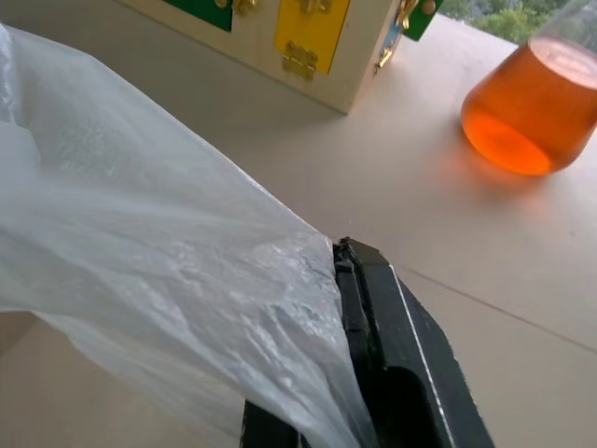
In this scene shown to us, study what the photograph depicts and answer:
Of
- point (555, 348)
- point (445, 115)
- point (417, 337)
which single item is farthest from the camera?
point (445, 115)

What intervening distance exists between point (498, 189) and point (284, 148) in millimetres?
163

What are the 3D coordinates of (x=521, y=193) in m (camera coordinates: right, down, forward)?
(0.173, -0.023, 0.275)

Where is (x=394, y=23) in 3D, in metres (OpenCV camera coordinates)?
(0.068, -0.134, 0.244)

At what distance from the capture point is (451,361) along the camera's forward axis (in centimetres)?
6.1

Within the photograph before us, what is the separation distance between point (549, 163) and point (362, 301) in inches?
10.07

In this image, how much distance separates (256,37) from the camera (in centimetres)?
25.9

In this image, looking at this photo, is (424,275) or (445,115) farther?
(445,115)

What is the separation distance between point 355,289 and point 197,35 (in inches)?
11.03

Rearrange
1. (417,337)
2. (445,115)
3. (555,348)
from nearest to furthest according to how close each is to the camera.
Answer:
(417,337) → (555,348) → (445,115)

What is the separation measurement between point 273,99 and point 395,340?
0.239m

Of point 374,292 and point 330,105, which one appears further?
point 330,105

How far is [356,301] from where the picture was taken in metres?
0.067

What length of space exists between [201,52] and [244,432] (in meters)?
0.285

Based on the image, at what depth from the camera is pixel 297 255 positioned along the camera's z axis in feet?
0.252

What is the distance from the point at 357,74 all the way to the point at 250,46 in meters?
0.084

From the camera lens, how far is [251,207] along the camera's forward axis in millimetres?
107

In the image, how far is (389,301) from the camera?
0.066m

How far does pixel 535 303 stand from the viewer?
0.218 meters

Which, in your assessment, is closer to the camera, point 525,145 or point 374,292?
point 374,292

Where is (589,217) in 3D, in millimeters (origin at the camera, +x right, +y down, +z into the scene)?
(226, -4, 277)

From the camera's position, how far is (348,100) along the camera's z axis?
0.263 metres

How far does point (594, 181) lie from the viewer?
0.304m
